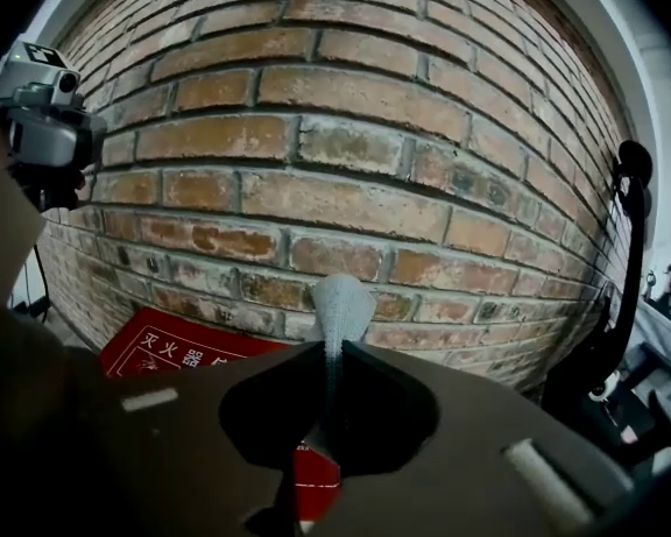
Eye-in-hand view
What depth would a depth sensor at the camera report for the spot at (433, 129)? Use a full sentence.
Measured from the camera, the spot at (433, 129) is 14.4 cm away.
Is the spot at (320, 99) less than 30 cm out from the lens?
Yes
I'm trying to figure out if the spot at (287, 104) or the spot at (437, 308) is closer to the camera. Which? Use a full sentence.
Looking at the spot at (287, 104) and the spot at (437, 308), the camera sits closer to the spot at (287, 104).
Work out how far the spot at (241, 206) is from the camera's viewpoint. Use a full sentence.
The camera is separated from the spot at (241, 206) by 17.7 cm.
Say the depth of the spot at (403, 226). Use a full sentence.
The spot at (403, 226) has a depth from the camera of 18.9 cm.
How far into the scene is the spot at (272, 164), counting from the camera? Use a full sentence.
The spot at (272, 164) is at a depth of 15.9 cm.
What's the 3D distance the spot at (433, 129) to the spot at (272, 164)? Use a full sentence.
Measured point to point, the spot at (433, 129) and the spot at (272, 164) are 17.9 cm apart.
